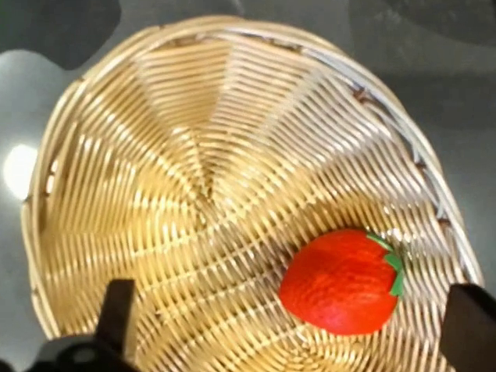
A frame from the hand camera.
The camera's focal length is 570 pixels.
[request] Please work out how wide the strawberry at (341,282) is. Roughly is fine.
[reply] The true width of the strawberry at (341,282) is 45 millimetres.
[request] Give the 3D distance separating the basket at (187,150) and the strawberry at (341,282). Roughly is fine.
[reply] The Euclidean distance from the basket at (187,150) to the strawberry at (341,282) measures 86 millimetres.
